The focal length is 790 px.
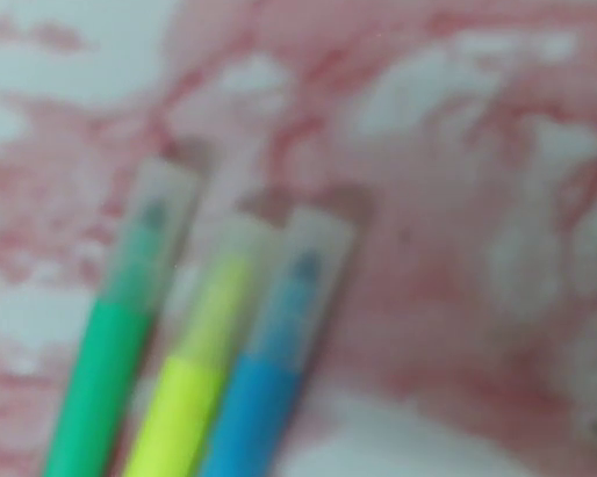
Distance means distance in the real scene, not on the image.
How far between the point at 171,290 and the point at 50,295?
0.035m

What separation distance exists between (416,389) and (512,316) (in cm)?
2.7

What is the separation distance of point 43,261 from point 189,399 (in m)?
0.059

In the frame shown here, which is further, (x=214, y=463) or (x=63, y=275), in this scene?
(x=63, y=275)

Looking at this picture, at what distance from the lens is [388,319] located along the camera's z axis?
0.177 m

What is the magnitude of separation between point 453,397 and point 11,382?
0.114 metres

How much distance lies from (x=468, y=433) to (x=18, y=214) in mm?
130

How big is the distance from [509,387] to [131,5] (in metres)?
0.140

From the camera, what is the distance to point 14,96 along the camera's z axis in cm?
20.9

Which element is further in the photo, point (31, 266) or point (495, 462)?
point (31, 266)

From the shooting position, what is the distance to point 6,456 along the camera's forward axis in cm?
19.2

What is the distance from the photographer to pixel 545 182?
174 mm

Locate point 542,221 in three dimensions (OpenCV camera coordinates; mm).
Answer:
(56, -4, 173)

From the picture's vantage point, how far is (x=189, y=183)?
0.624 feet

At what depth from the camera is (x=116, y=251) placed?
18.9 cm

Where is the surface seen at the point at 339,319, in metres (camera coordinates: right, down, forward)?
(0.009, 0.019, 0.180)

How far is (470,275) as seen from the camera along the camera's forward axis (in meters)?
0.175

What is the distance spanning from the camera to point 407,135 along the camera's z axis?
0.600 feet

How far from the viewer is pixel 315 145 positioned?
0.188m

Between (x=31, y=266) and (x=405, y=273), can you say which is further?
(x=31, y=266)

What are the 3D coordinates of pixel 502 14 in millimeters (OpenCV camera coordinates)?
(50, -56, 183)
